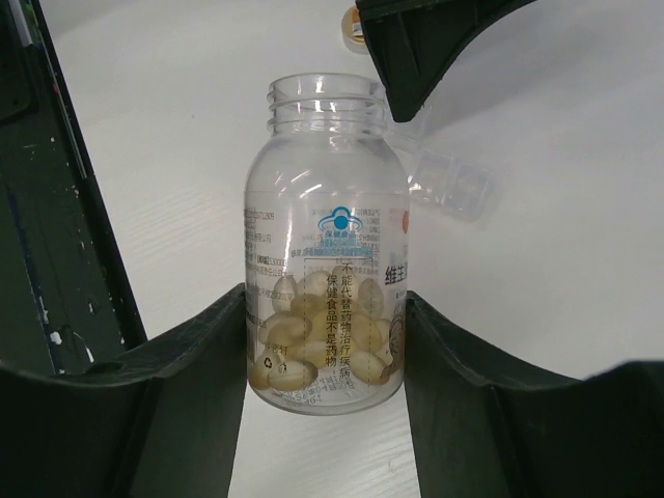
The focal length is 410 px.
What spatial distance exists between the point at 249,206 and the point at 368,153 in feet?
0.12

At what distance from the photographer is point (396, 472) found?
290 mm

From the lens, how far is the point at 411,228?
0.32 meters

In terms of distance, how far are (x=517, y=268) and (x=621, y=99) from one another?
161 mm

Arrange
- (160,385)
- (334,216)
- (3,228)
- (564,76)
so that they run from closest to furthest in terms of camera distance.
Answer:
(160,385), (334,216), (564,76), (3,228)

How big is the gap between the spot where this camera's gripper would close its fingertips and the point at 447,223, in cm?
19.3

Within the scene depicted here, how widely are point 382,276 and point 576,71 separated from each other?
12.61 inches

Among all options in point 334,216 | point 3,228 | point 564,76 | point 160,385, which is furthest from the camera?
point 3,228

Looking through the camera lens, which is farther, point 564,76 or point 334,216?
point 564,76

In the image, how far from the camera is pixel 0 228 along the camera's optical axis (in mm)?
350

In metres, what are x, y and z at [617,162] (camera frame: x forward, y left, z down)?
(0.310, -0.219, -0.066)

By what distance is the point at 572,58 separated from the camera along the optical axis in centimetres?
32.7

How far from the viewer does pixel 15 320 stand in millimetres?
336

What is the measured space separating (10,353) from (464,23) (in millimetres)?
411

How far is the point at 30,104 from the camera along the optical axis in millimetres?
363

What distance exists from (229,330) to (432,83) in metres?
0.20

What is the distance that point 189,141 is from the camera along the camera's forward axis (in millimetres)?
349

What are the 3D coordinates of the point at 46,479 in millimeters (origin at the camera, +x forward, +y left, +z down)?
(49, 35, 28)

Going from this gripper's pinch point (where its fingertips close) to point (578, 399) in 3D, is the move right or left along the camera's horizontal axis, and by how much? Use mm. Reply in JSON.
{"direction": "right", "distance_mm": 28}

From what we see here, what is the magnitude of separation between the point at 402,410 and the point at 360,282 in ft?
0.73

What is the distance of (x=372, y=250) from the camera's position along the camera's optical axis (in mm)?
107

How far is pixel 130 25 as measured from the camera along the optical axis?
37.5cm

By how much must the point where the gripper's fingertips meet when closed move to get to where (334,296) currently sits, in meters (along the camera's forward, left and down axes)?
(-0.044, -0.003, -0.006)

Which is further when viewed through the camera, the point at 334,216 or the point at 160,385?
the point at 334,216

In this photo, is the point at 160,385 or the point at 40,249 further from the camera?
the point at 40,249

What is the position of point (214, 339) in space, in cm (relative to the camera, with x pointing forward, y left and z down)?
(10.0, 2.9, 2.3)

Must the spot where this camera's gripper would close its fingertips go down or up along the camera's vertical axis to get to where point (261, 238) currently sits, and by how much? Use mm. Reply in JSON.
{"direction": "up", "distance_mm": 21}
